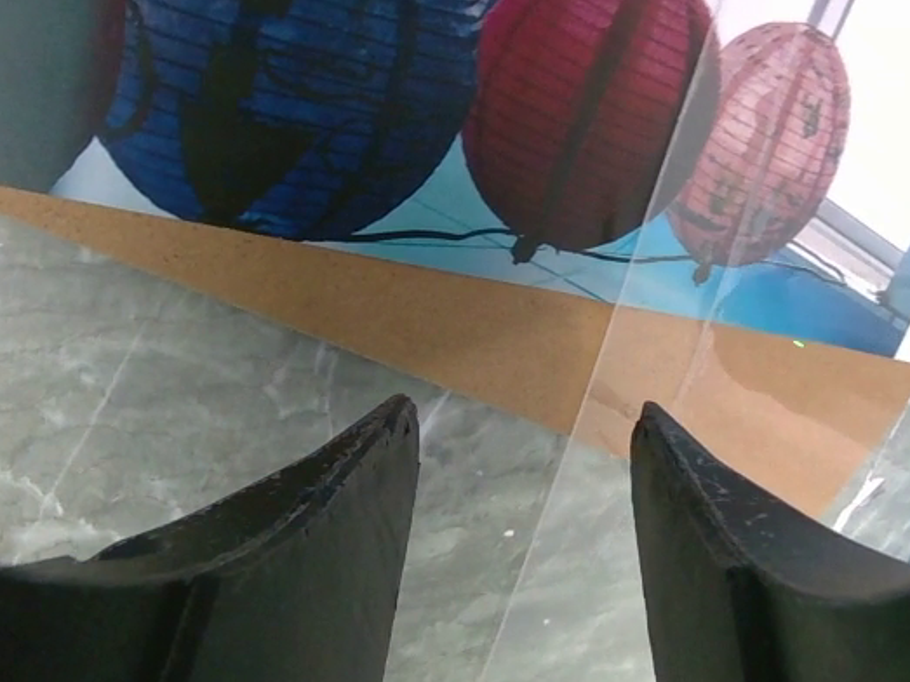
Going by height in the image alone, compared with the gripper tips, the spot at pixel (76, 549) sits lower.
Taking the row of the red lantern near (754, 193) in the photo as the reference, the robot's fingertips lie below it.
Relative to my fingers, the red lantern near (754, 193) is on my right.
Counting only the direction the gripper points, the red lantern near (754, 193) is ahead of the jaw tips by 6.3 cm.
